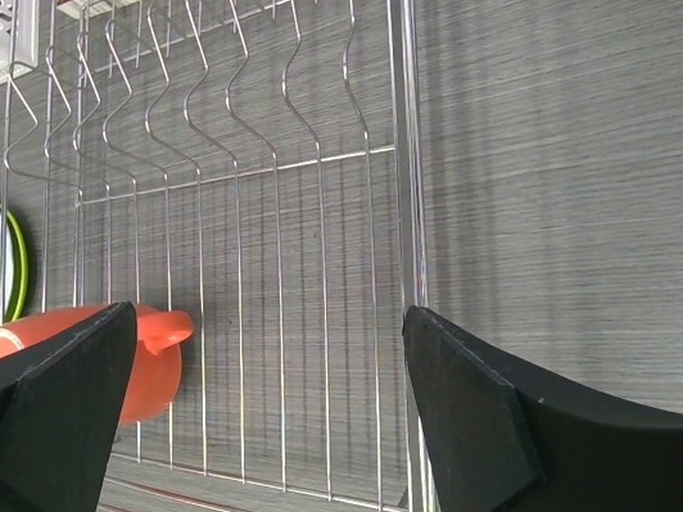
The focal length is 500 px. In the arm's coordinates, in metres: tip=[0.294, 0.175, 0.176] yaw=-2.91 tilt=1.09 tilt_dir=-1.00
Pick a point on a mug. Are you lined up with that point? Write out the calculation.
Mug: pixel (157, 375)
Going straight down, the gripper lands at: (425, 319)
Offset right in the image ≈ -0.157 m
Offset up in the image ≈ -0.037 m
Image right, in the arm's axes = (cos(yaw), sin(yaw)) = (cos(-2.91), sin(-2.91)) = (-0.973, -0.230)
Image up, in the arm's axes = (-sin(yaw), cos(yaw)) = (0.230, -0.973)
Move = offset right × image right + offset up × image up = -0.157 × (-0.973, -0.230) + (-0.037) × (0.230, -0.973) = (0.144, 0.072) m
New position = tip + move = (0.294, 0.175) + (0.144, 0.072) = (0.438, 0.247) m
Distance to move = √(0.144² + 0.072²) = 0.161 m
Lined up (within 0.02 m)? 0.161 ≥ 0.02, so no
